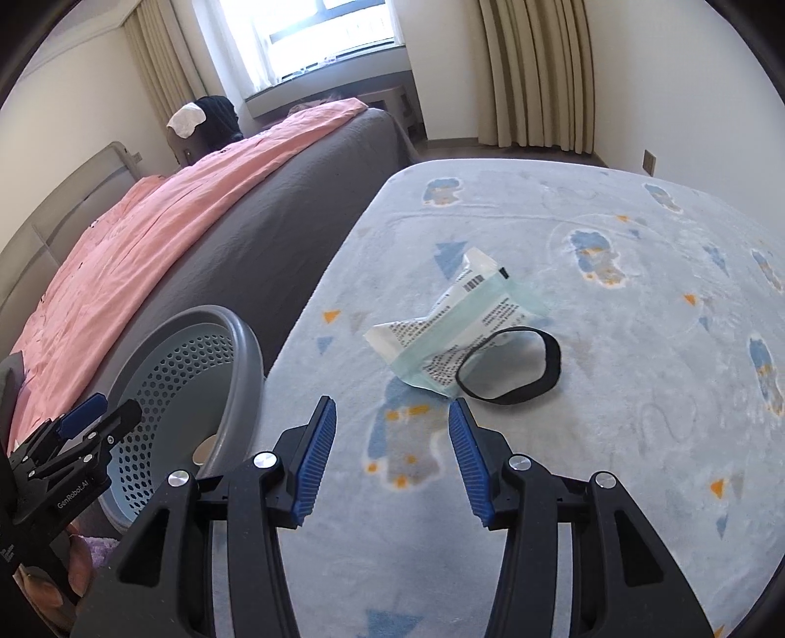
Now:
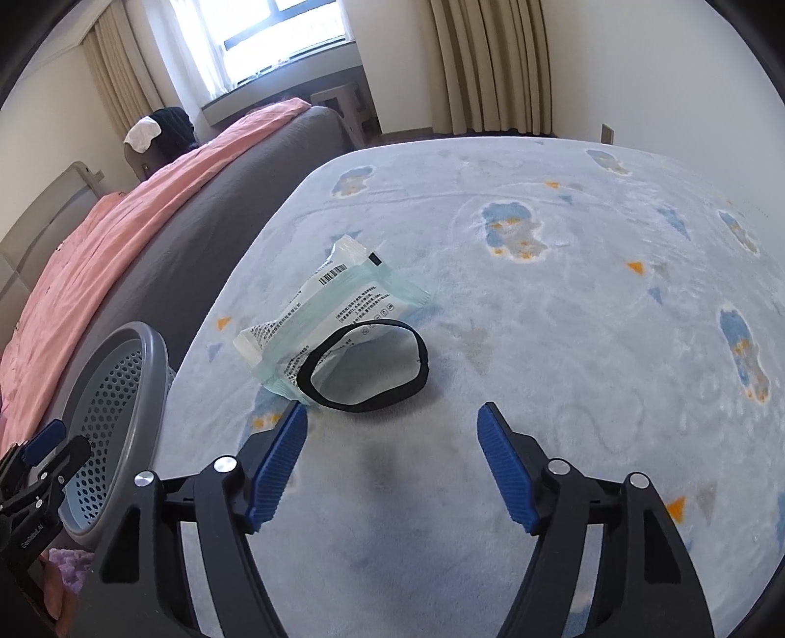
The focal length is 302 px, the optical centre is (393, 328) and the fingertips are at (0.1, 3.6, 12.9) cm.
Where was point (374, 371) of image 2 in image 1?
[505, 370]
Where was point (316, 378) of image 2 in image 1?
[461, 374]
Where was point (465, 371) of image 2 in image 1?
[577, 374]
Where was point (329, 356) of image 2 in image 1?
[474, 355]
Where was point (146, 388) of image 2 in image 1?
[243, 376]
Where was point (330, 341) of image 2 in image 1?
[478, 342]
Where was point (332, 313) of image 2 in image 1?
[479, 318]
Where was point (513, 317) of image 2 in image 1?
[608, 333]
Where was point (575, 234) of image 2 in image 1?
[645, 267]
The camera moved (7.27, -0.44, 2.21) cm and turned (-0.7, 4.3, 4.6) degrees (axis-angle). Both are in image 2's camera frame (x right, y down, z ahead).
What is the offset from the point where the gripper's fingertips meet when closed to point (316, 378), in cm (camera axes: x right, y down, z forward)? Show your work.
Same point in image 1: (461, 374)
Lens distortion: small
Without the rotation = (461, 374) rotated by (0.7, -4.3, -4.6) degrees = (441, 365)
Shift in x = 441 - 316 = 125 px
Pixels from centre = 441 - 393 = 48 px
Depth = (focal length × move right - pixels from centre × move ahead) / shift = (302 × 7.27 - 48 × 2.21) / 125 = (2195.54 - 106.08) / 125 = 2089.46 / 125 = 16.7 cm
Right of the camera = (x - centre x) × depth / focal length = (316 - 393) × 16.7 / 302 = -4.3 cm
Down from the camera = (y - centre y) × depth / focal length = (378 - 328) × 16.7 / 302 = 2.8 cm
From the fingertips = (right, down, depth) - fingertips = (-4.3, 2.8, 16.7) - (0.1, 3.6, 12.9) = (-4.4, -0.8, 3.8) cm
Between the fingers? no
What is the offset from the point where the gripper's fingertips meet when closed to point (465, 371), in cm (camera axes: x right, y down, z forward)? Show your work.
Same point in image 1: (577, 374)
Lens distortion: too large to triangulate
Depth by eye ≈ 15.9 cm
Right of the camera = (x - centre x) × depth / focal length = (465 - 393) × 15.9 / 302 = 3.8 cm
Down from the camera = (y - centre y) × depth / focal length = (371 - 328) × 15.9 / 302 = 2.3 cm
From the fingertips = (right, down, depth) - fingertips = (3.8, 2.3, 15.9) - (0.1, 3.6, 12.9) = (3.7, -1.3, 3.0) cm
Between the fingers? no
